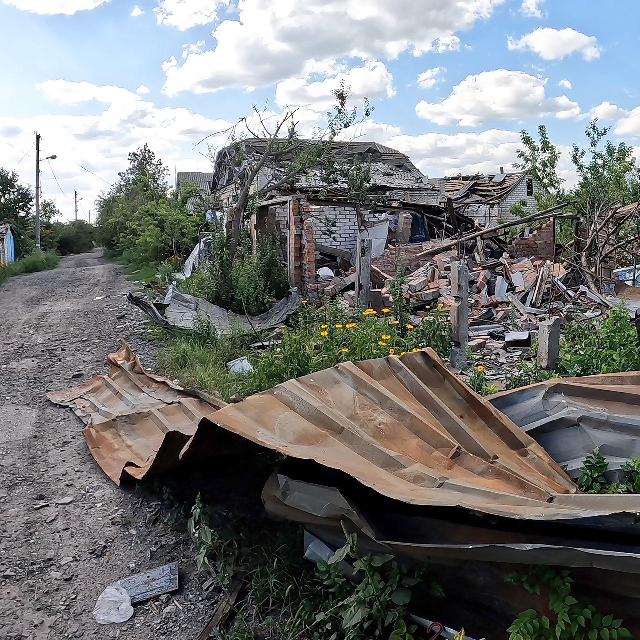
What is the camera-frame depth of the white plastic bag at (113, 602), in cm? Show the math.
Edges: (93, 610), (133, 611)
Real size across the line of sight ≈ 21.6 cm
Size in the image = √((133 - 93)² + (611 - 610)²) = 40 px
Focal length ≈ 530 px
Depth = focal length × real size / size in the image = 530 × 21.6 / 40 = 286.2 cm
